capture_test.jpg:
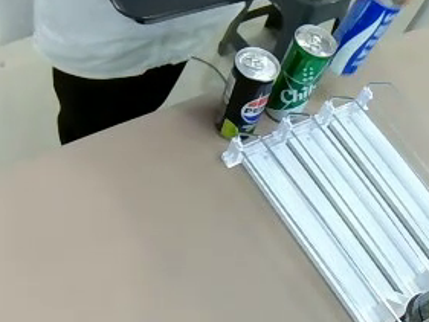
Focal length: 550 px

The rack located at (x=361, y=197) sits 683 mm from the camera.
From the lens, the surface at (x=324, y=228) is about 645 mm away.
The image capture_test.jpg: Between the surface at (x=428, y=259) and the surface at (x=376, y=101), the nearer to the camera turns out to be the surface at (x=428, y=259).
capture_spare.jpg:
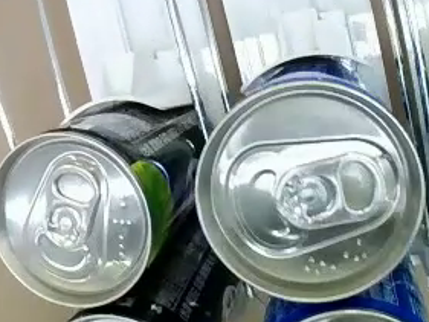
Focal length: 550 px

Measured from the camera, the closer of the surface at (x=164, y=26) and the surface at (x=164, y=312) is the surface at (x=164, y=312).
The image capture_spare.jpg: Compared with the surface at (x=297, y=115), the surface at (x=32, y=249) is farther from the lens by 39 mm.
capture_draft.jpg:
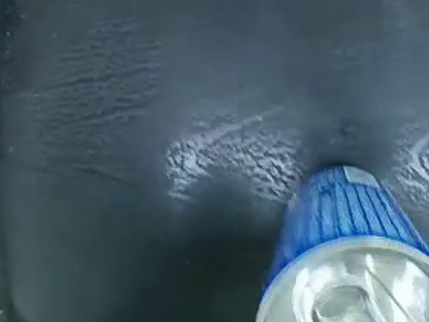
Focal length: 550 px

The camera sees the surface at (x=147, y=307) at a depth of 360 mm.
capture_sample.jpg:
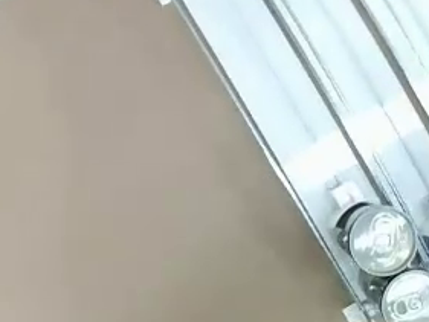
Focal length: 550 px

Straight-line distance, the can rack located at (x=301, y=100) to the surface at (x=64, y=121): 232 mm.
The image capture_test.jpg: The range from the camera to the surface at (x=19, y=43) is 1920 mm.
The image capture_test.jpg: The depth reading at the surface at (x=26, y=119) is 1735 mm.
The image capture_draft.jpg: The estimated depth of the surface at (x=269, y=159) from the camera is 326 mm.
